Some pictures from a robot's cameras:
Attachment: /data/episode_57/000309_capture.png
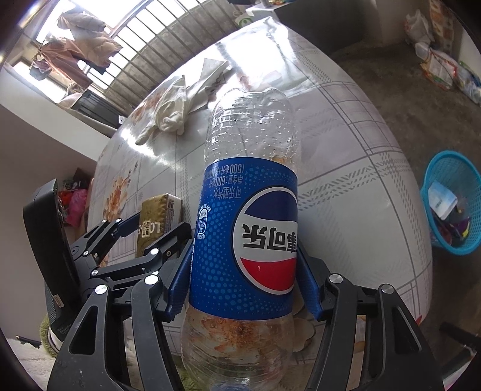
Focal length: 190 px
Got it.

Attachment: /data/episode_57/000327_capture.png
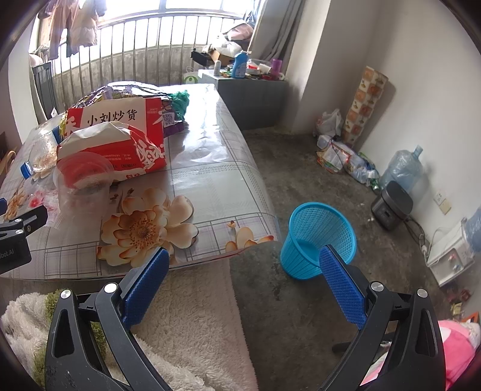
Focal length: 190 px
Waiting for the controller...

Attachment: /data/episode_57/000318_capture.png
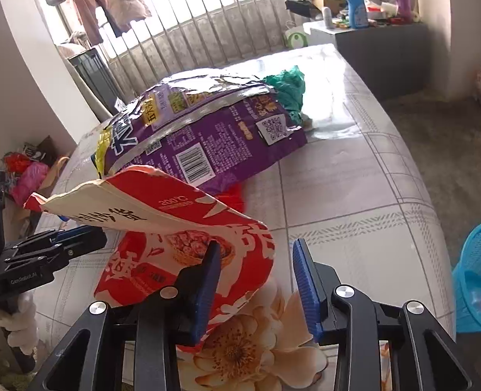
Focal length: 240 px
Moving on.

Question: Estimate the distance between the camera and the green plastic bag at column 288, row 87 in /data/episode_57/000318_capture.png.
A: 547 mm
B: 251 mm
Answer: B

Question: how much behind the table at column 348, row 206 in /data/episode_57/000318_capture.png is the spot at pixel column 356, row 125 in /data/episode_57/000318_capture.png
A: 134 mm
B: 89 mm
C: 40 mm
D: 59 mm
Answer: D

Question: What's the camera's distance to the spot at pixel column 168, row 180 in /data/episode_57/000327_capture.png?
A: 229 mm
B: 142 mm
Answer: A

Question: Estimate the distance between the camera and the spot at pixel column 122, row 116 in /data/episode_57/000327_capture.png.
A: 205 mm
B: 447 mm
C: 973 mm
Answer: A

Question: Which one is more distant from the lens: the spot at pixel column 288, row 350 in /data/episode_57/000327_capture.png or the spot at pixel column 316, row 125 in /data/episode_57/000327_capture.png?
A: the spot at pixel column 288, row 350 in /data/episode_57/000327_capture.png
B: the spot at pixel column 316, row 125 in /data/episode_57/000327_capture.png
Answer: B

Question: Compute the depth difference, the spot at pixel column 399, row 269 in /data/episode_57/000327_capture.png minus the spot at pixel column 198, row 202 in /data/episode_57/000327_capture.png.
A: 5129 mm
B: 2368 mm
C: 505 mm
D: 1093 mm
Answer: C

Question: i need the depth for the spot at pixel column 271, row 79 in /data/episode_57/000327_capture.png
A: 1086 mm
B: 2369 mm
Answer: A

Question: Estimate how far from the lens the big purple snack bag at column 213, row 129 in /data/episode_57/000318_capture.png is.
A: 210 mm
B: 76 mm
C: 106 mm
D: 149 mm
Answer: A

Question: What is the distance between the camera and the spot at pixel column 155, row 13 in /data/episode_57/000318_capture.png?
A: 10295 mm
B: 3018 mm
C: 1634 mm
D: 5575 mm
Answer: C

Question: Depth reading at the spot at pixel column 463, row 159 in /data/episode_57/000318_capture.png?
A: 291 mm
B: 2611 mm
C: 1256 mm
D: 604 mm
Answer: D

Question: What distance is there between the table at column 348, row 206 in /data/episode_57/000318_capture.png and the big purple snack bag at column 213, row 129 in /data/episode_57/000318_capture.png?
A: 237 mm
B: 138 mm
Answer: B

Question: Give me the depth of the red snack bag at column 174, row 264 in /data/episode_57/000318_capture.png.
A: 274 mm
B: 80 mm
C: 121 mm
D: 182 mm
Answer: D

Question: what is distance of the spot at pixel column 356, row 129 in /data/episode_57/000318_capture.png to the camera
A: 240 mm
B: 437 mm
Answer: A

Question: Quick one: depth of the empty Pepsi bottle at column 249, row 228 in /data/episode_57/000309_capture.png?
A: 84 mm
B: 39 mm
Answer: A

